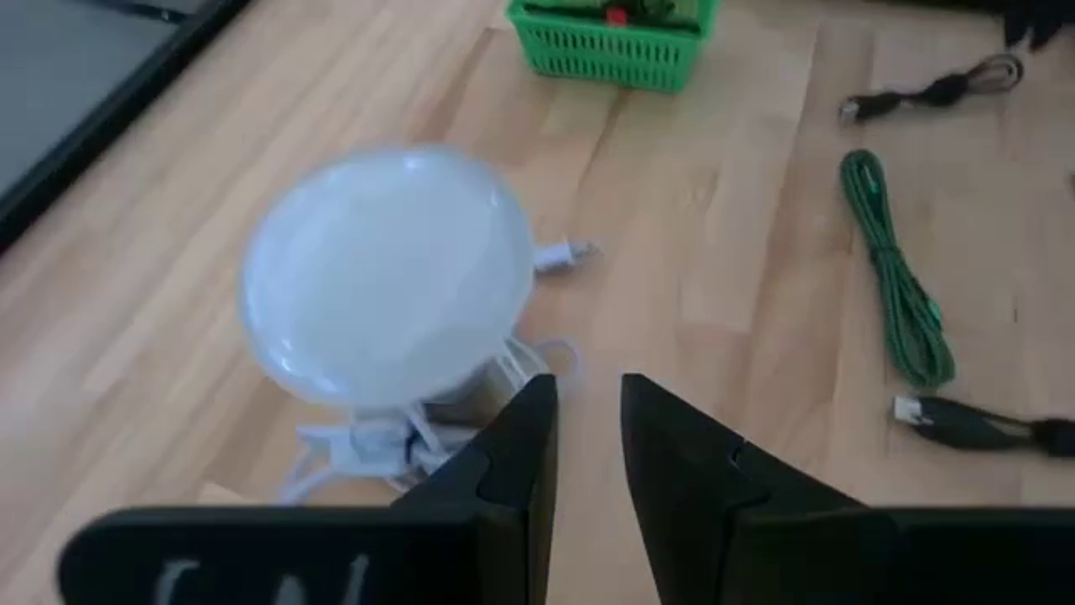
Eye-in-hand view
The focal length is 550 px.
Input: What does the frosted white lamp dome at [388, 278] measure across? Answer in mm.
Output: ~90 millimeters.
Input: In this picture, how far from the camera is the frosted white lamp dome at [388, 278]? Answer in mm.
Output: ~156 millimeters.
